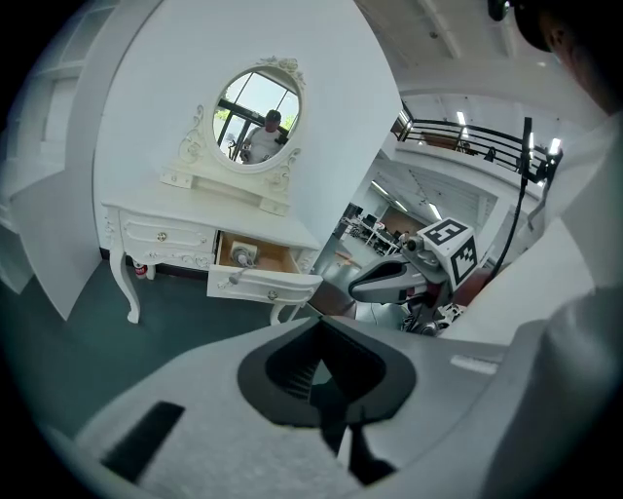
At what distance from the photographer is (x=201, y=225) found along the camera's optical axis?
1.531 feet

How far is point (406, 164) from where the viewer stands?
2528 mm

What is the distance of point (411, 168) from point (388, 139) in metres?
0.769

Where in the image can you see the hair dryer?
[243, 256]

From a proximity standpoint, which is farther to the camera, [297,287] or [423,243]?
[297,287]

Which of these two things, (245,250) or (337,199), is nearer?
(245,250)

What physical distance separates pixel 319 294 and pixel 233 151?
1.052 metres

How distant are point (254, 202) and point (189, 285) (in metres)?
0.861

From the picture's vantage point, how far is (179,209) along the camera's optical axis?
1.410 ft

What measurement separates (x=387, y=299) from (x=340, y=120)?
3.630 feet

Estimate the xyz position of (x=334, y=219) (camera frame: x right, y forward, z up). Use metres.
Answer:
(0.182, 1.282, 0.262)

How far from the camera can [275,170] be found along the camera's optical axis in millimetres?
814

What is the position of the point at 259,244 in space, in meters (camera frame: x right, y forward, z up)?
(-0.263, 0.683, 0.025)

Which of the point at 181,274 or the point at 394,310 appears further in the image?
the point at 394,310

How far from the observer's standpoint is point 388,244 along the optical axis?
6.006 meters

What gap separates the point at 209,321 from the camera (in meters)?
0.836

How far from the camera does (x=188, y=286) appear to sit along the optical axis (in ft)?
3.062

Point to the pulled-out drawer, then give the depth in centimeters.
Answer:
(260, 286), 44.9 centimeters

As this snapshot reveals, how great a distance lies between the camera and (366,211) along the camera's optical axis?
5.679 metres
